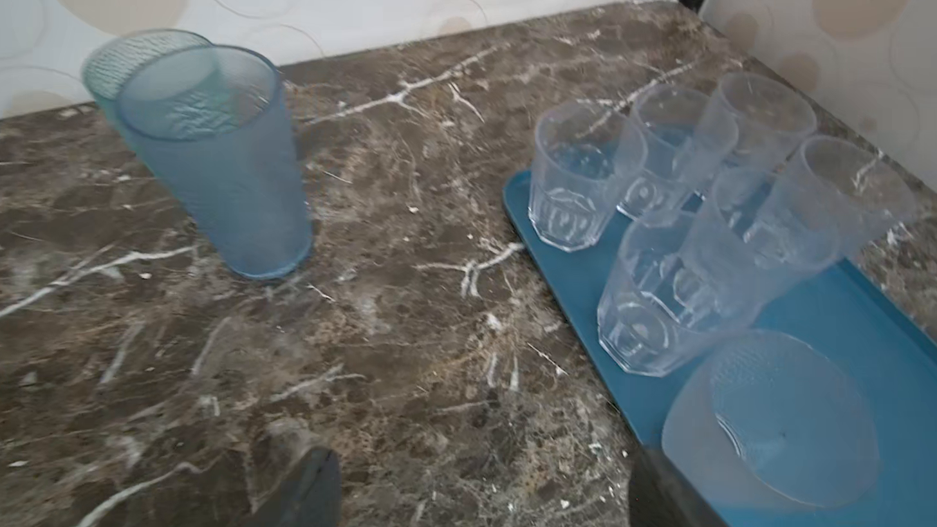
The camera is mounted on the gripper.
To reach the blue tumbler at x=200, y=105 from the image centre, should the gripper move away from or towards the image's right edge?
away from

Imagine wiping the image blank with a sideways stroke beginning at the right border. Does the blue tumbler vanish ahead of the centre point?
no

